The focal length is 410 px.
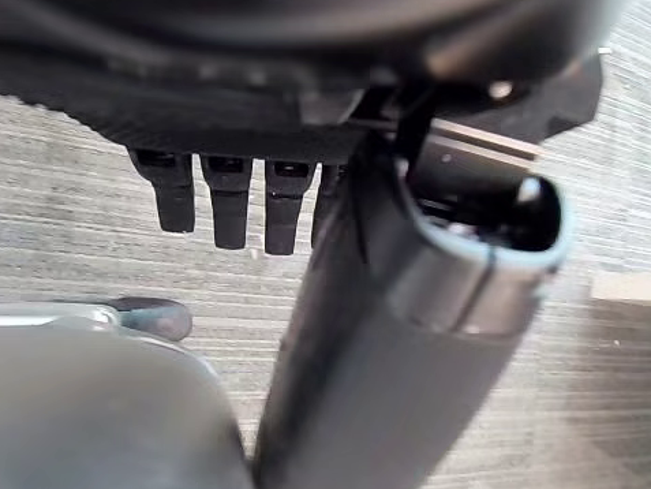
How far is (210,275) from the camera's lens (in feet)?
2.015

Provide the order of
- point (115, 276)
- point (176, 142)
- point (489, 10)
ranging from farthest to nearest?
point (115, 276), point (176, 142), point (489, 10)

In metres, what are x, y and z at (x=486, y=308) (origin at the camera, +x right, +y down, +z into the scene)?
(0.024, 0.010, 0.064)

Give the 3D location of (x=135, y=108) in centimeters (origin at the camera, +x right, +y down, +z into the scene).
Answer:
(-2.8, -2.0, 6.0)

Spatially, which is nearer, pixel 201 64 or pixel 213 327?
pixel 201 64

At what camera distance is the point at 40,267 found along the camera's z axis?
530 mm

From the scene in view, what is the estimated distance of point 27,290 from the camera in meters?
0.523

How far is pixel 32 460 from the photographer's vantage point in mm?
90

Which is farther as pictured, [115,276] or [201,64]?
[115,276]

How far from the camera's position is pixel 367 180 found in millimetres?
65

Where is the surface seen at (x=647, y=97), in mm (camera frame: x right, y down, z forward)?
(751, -342, 1020)

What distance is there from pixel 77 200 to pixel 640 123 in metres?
1.179

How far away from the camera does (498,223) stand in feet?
0.238

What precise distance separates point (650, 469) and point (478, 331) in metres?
1.228

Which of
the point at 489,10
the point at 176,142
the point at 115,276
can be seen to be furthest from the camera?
the point at 115,276

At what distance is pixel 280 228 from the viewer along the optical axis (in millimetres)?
171

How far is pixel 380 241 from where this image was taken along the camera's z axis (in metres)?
0.062

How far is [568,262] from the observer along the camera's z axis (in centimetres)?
87.7

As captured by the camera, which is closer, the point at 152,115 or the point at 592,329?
the point at 152,115

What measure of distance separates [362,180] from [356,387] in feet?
0.121

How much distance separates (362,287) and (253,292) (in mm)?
590

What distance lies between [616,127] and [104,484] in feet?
3.810
